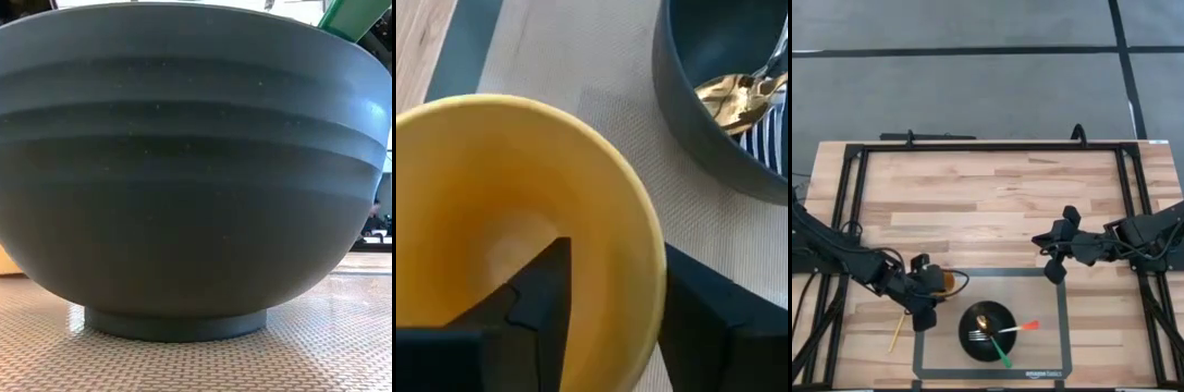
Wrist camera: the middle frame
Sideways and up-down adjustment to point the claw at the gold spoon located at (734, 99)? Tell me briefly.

Just 79 millimeters right and 35 millimeters up.

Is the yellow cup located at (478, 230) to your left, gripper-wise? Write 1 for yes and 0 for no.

1

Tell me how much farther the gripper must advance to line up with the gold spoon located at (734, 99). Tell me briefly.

Something like 117 millimeters.

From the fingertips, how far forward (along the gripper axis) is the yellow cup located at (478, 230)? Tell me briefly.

Around 40 millimeters forward.

